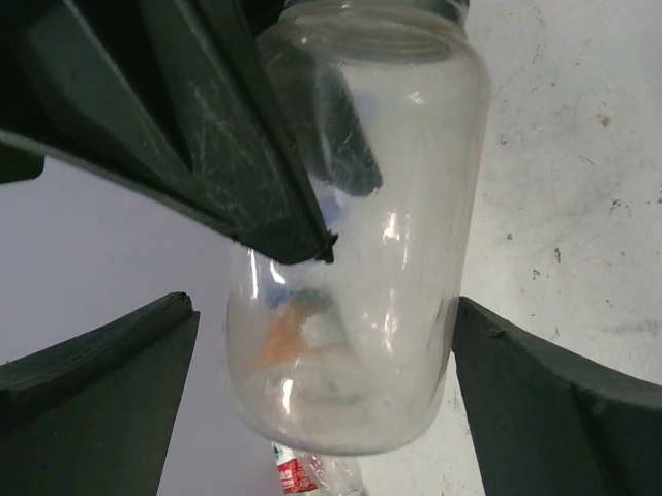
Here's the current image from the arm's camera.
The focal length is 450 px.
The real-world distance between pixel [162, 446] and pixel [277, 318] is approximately 4.9 cm.
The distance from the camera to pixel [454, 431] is 42.3 cm.
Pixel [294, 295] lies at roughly 11.8 cm from the camera.
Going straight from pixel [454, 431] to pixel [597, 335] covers 18.0 cm.
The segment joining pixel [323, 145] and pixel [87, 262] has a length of 66.1 cm.
